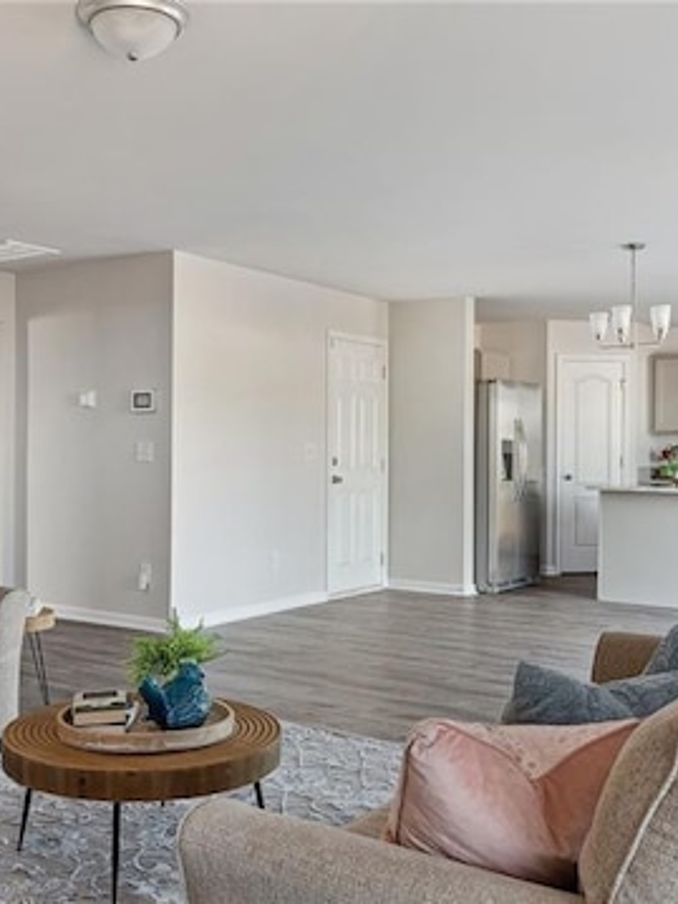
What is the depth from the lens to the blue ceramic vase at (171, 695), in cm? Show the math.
Opposite edges: (140, 697), (205, 673)
True span parallel to the image plane ≈ 18.1 cm
Span in pixels = sqrt((205 - 140)^2 + (697 - 673)^2) = 69 px
Focal length ≈ 1010 px
Depth = focal length * true span / span in pixels = 1010 * 18.1 / 69 = 264.9 cm
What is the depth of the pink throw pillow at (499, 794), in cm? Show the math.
Opposite edges: (389, 839), (639, 722)
True span parallel to the image plane ≈ 36.3 cm
Span in pixels = sqrt((639 - 389)^2 + (839 - 722)^2) = 276 px
Depth = focal length * true span / span in pixels = 1010 * 36.3 / 276 = 132.8 cm
